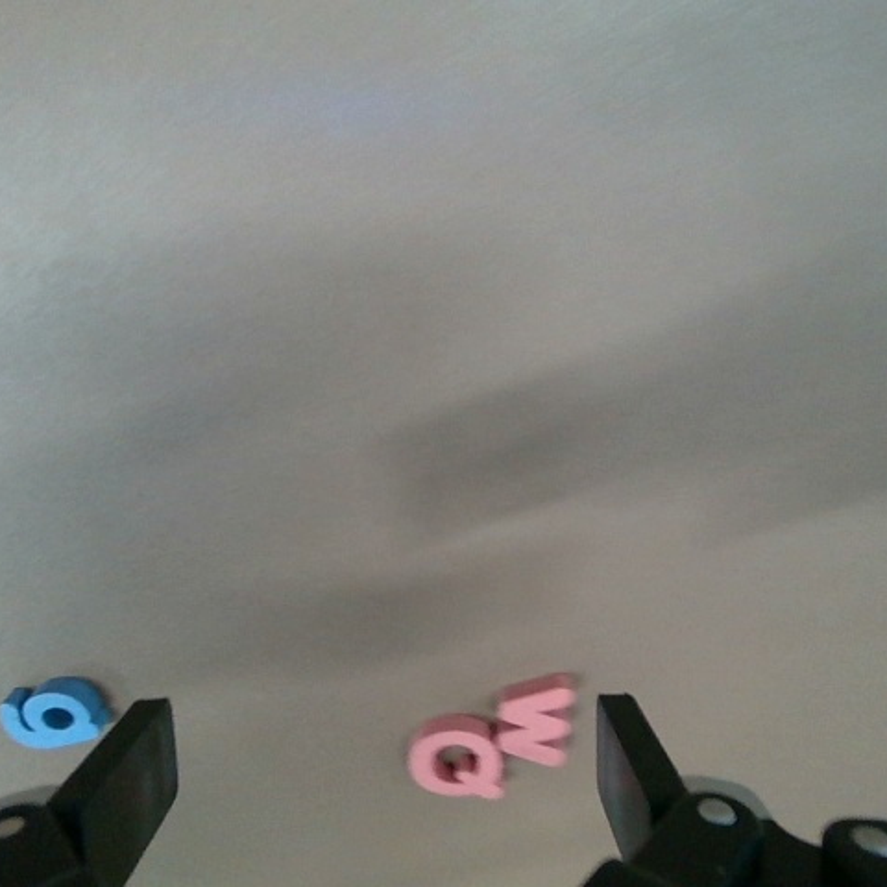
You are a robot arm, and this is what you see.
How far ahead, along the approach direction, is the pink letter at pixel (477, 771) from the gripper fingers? 8.4 cm
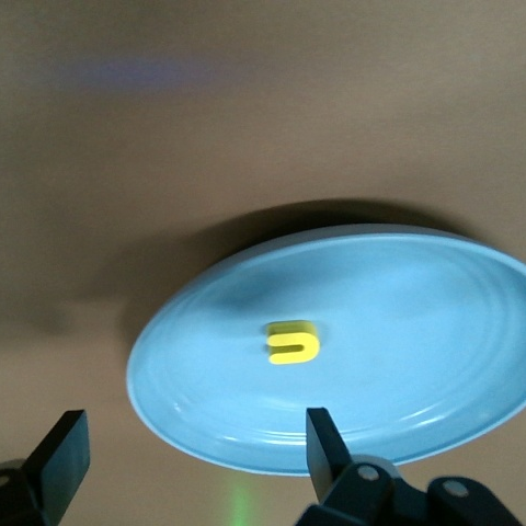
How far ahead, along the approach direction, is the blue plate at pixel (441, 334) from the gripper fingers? 4.3 cm
